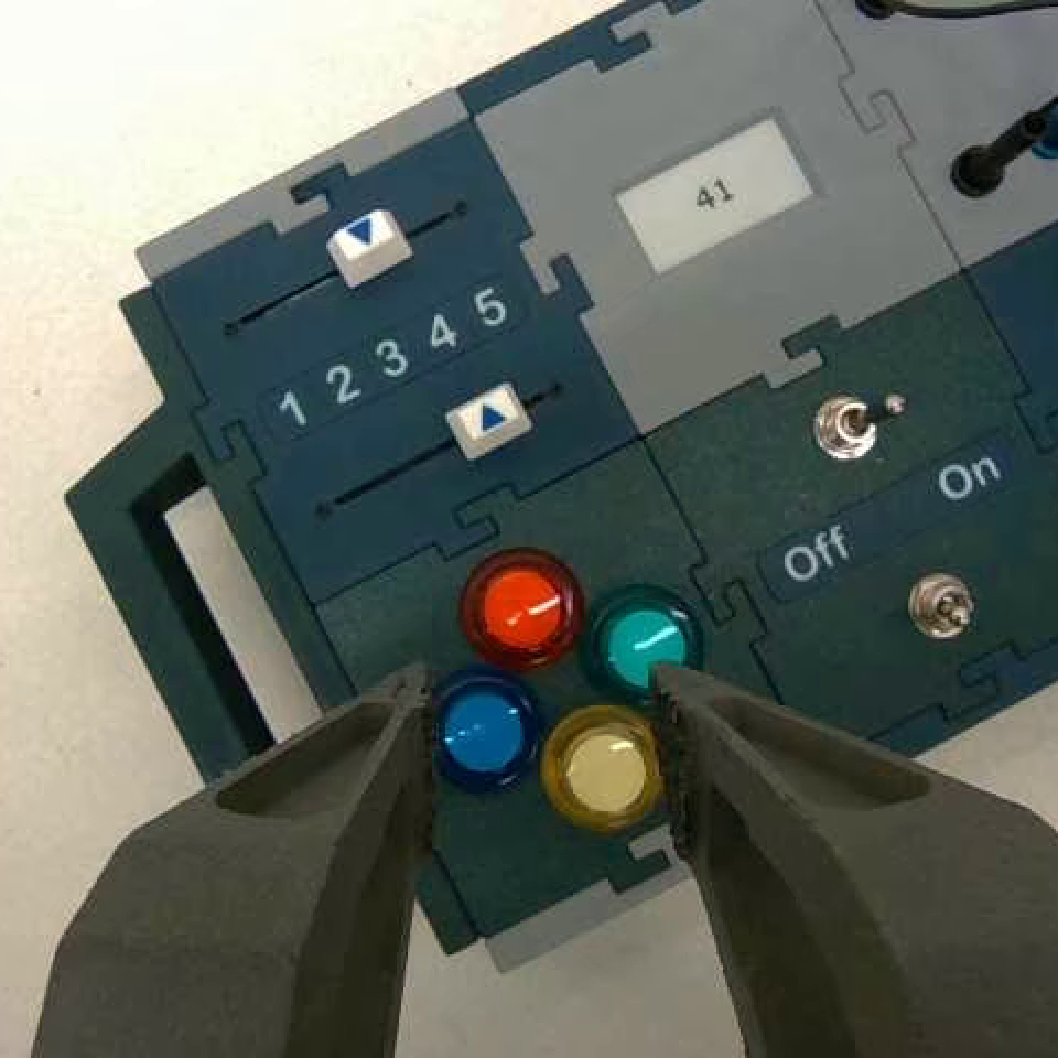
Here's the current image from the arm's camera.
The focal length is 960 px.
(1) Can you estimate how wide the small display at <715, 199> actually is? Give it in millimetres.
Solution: I'd estimate 25 mm.
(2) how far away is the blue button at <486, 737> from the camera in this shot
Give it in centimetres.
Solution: Close to 24.7 cm.
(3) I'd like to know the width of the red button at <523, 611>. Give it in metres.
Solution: It measures about 0.032 m.
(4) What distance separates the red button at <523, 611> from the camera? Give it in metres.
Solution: Depth: 0.248 m.
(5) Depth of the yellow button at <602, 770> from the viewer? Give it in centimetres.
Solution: Depth: 24.7 cm.
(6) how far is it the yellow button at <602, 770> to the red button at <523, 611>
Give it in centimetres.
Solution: Looks like 4.6 cm.
